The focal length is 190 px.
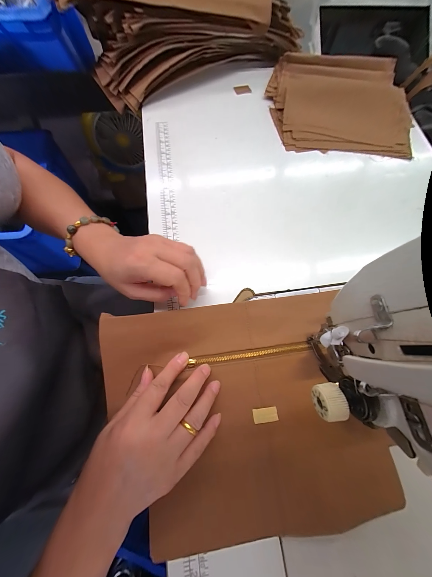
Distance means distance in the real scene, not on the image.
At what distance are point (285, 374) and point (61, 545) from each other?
0.815ft

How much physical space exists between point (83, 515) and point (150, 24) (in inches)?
25.45

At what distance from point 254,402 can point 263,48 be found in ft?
2.08

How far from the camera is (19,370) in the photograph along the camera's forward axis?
18.5cm

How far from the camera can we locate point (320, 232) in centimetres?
66.4

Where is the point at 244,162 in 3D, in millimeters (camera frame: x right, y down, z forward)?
(75, -333, 507)

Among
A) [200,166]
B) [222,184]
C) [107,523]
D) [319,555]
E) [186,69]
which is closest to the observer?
[107,523]

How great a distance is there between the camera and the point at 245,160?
1.642 ft

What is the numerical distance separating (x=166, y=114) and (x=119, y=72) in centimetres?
9.5

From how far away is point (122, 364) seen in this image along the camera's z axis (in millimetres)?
224

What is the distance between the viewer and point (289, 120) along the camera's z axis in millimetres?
349

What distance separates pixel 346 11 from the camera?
528 mm

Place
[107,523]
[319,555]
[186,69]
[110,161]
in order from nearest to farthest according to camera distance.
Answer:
[107,523] → [319,555] → [186,69] → [110,161]

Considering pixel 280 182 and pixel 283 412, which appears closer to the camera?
pixel 283 412

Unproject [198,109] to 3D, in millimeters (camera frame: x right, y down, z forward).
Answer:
(-35, -355, 380)

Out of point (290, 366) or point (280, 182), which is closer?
point (290, 366)

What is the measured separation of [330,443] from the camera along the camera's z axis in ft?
0.69

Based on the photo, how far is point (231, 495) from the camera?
0.20 m

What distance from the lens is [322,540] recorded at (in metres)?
0.19

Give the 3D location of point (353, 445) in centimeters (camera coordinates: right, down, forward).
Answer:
(15.2, 17.4, 21.2)

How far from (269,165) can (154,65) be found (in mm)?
317

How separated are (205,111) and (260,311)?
0.41 m

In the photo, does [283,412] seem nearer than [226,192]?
Yes
